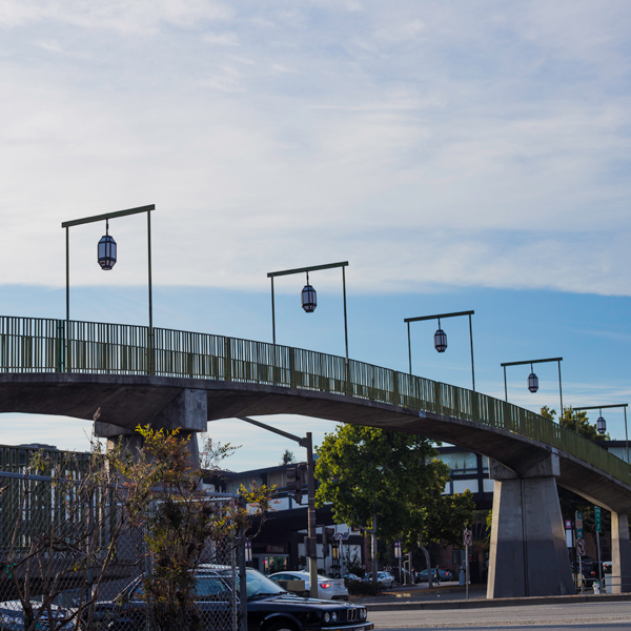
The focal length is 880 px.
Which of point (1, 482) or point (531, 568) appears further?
point (531, 568)

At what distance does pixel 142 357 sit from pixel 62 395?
6.51 ft

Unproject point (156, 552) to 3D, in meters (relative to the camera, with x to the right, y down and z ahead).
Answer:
(-1.64, 2.43, 9.08)

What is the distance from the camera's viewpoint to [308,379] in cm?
2411

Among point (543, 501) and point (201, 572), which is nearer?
point (201, 572)

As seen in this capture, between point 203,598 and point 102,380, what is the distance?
887 cm

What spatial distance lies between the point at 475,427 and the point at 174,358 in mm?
13982

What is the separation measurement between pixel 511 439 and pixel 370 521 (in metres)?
15.9

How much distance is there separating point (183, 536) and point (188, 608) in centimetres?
71

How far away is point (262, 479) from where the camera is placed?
258 ft

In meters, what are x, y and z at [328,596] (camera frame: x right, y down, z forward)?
(0.43, 9.21, 28.95)

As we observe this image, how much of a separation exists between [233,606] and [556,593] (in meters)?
26.0

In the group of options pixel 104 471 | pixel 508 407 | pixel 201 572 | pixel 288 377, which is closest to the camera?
pixel 104 471

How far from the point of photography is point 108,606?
11.3 metres

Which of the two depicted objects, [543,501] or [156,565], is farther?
[543,501]

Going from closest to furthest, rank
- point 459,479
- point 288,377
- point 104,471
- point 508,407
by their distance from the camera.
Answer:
point 104,471, point 288,377, point 508,407, point 459,479

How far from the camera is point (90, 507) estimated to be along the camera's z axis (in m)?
8.19

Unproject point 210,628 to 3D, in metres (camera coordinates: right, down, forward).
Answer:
(-1.22, 3.65, 10.30)

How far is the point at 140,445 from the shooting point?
2186 centimetres

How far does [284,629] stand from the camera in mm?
12430

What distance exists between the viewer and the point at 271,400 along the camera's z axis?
23172 mm

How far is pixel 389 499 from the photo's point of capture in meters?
46.0

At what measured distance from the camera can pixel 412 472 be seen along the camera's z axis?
150 feet
